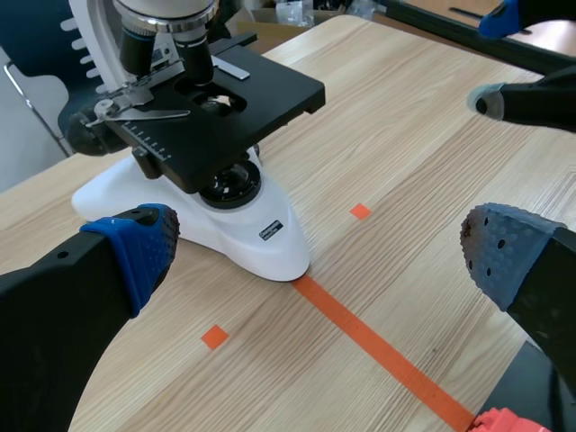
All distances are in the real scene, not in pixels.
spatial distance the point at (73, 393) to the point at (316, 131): 48.3 centimeters
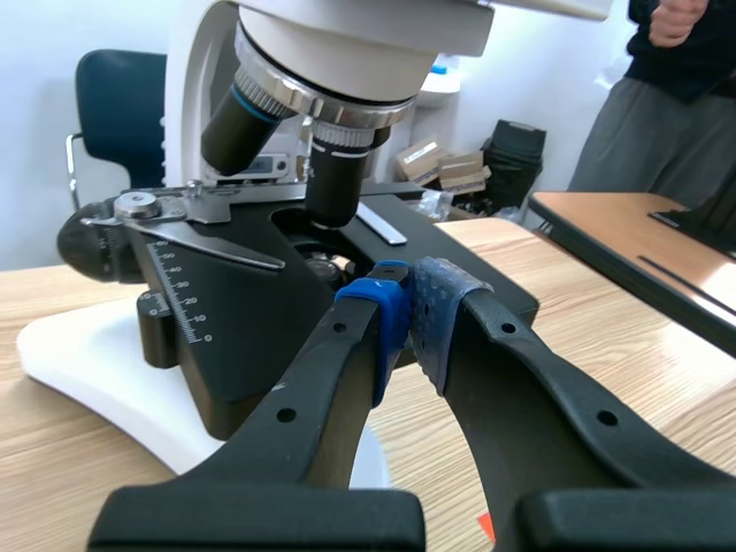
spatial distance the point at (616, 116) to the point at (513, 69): 107.9 centimeters
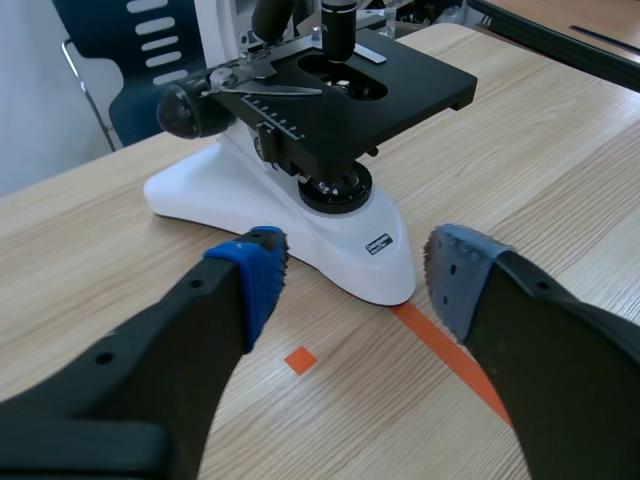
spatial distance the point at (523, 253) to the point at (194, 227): 34.0 centimeters
